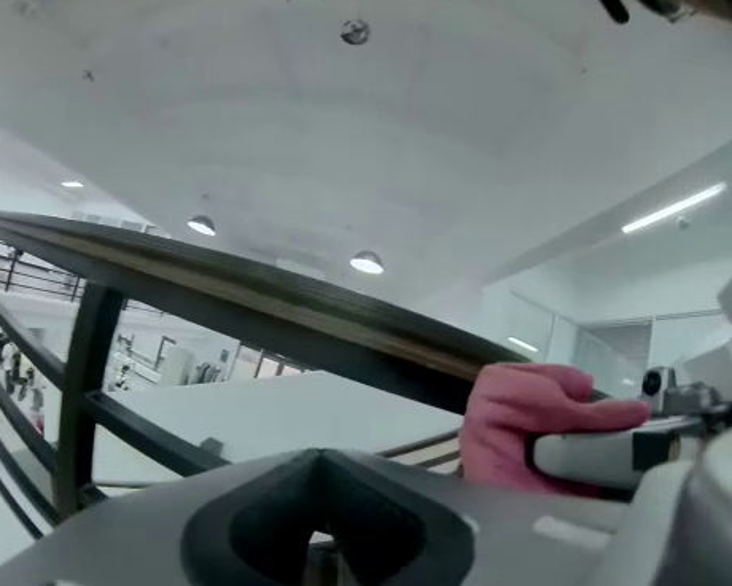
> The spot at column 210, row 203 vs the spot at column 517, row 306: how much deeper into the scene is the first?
About 4.3 feet
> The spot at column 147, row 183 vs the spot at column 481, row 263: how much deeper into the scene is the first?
About 2.5 feet
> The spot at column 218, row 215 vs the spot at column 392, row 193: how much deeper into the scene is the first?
About 3.2 feet
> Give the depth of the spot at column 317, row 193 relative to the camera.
About 13.2 feet
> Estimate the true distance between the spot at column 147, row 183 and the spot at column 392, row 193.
About 14.4 feet
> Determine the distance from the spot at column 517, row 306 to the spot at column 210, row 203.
About 18.3 feet
